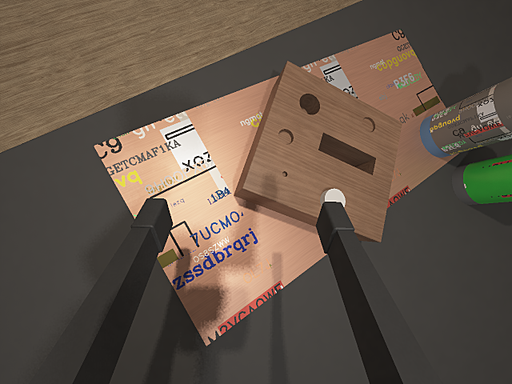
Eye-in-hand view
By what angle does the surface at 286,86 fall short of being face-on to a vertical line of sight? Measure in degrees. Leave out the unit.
0
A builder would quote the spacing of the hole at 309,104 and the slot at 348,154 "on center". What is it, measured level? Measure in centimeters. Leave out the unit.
6.7
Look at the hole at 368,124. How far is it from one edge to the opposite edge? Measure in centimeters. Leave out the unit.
1.8
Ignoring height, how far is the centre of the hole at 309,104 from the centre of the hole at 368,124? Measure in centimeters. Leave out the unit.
7.5
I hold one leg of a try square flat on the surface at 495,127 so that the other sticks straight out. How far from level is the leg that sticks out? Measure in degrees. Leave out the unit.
0
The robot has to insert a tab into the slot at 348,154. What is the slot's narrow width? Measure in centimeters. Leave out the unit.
2.1
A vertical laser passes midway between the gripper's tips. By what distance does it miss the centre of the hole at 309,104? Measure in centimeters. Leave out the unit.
14.8
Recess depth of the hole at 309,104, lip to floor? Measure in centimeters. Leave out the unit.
2.5
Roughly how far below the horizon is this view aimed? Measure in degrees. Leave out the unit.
72
